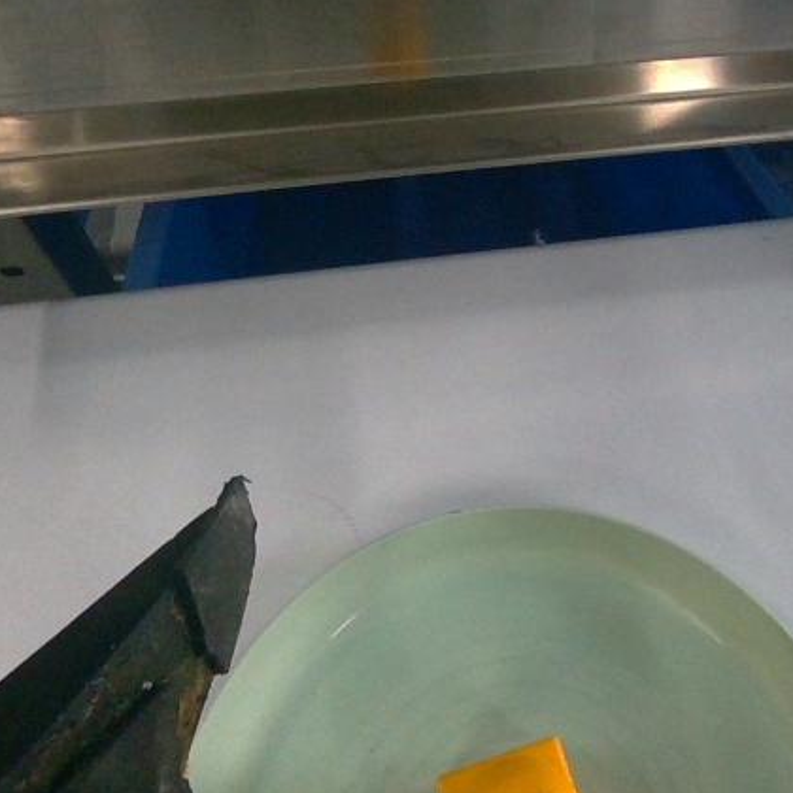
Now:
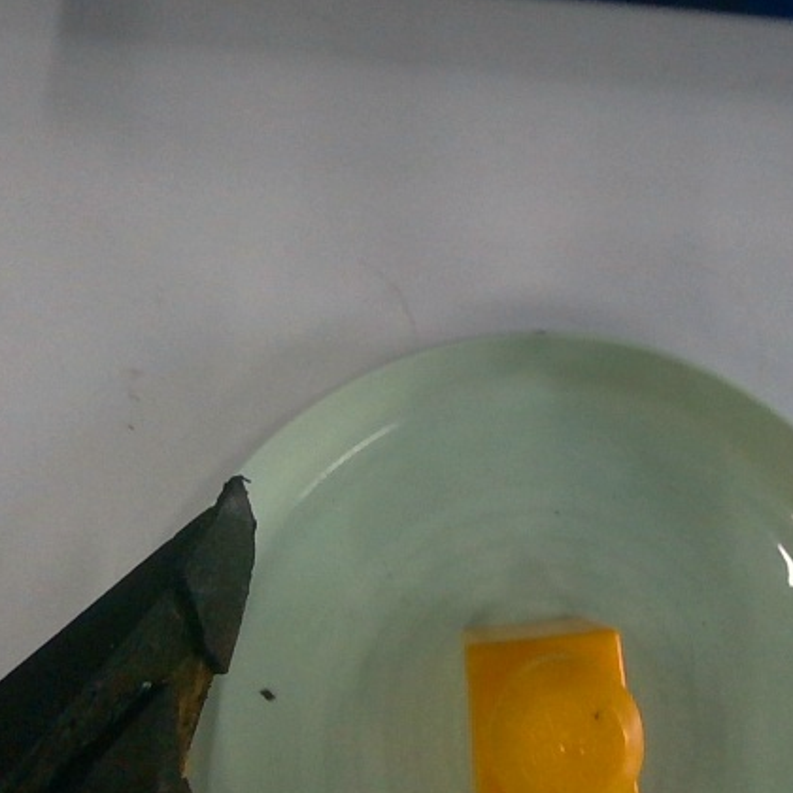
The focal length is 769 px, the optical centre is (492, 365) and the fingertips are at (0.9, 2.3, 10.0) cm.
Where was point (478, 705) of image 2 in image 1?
out of view
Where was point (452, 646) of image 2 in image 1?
out of view
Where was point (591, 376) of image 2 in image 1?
[512, 540]
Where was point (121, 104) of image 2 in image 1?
[97, 406]
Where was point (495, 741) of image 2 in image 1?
out of view
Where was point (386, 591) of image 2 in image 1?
[370, 765]
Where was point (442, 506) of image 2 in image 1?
[405, 678]
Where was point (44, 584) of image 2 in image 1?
out of view
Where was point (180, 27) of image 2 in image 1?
[140, 339]
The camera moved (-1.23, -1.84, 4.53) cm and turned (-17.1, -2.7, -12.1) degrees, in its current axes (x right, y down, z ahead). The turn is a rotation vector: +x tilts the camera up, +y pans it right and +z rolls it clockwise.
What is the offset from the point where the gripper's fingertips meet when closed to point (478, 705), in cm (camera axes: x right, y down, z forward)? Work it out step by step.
In image 1: out of view, so can't triangulate
Depth by eye ~ 12.7 cm
Right of the camera = (x - centre x) * depth / focal length = (478 - 492) * 12.7 / 769 = -0.2 cm
Down from the camera = (y - centre y) * depth / focal length = (705 - 365) * 12.7 / 769 = 5.6 cm
From the fingertips = (right, down, depth) - fingertips = (-0.2, 5.6, 12.7) - (0.9, 2.3, 10.0) = (-1.1, 3.3, 2.7) cm
If I closed now, would that point be between the fingertips? no
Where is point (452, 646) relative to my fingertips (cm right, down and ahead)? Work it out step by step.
In image 1: out of view, so can't triangulate
Depth by eye ~ 17.6 cm
Right of the camera = (x - centre x) * depth / focal length = (452 - 492) * 17.6 / 769 = -0.9 cm
Down from the camera = (y - centre y) * depth / focal length = (646 - 365) * 17.6 / 769 = 6.4 cm
From the fingertips = (right, down, depth) - fingertips = (-0.9, 6.4, 17.6) - (0.9, 2.3, 10.0) = (-1.8, 4.1, 7.6) cm
If I closed now, would that point be between the fingertips? no
